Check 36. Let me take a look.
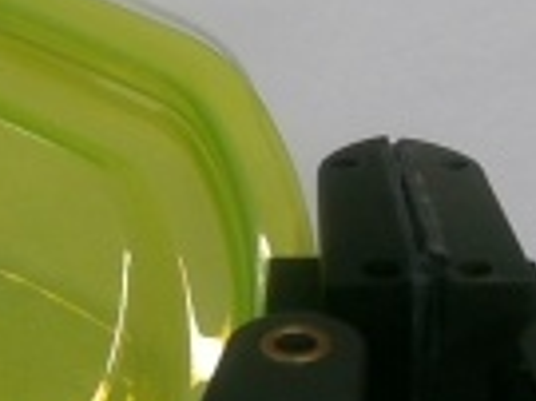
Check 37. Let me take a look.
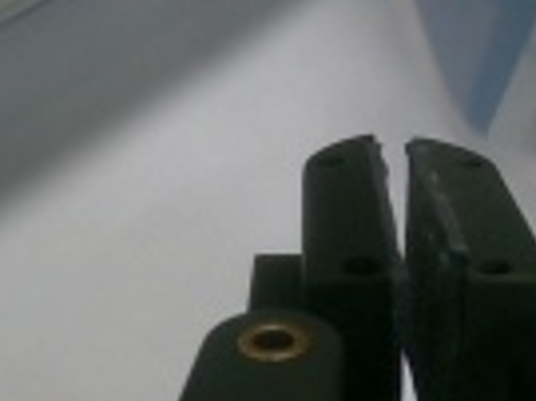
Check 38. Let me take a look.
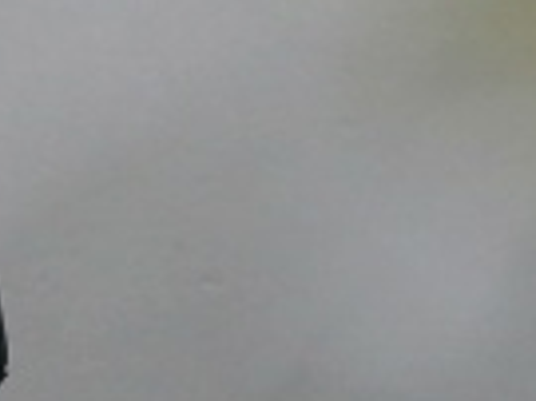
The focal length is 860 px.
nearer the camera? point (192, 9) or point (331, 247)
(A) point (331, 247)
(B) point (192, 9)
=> (A)
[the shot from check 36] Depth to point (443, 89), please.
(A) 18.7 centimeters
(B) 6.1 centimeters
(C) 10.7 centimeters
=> (A)
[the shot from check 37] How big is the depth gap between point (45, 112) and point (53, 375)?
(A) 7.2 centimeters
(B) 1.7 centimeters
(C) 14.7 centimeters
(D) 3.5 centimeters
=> (D)
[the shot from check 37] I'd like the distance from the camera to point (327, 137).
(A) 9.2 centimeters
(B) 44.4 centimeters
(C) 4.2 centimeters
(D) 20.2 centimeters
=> (D)
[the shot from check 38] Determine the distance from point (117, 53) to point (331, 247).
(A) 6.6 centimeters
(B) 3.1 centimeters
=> (A)
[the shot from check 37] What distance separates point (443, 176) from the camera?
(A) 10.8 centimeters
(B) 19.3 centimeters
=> (A)
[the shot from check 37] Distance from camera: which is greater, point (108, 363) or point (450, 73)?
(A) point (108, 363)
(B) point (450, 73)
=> (B)
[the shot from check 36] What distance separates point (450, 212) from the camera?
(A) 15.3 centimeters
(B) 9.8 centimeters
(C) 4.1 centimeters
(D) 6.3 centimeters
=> (B)
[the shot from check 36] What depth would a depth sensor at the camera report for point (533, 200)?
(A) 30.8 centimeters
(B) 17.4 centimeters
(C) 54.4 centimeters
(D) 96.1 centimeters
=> (B)
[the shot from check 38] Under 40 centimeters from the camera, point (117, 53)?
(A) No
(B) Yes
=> (B)
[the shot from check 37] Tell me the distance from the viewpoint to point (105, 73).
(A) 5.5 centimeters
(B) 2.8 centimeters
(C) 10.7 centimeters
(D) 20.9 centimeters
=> (D)
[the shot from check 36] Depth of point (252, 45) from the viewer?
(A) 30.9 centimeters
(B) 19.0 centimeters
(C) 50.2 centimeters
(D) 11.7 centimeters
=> (B)
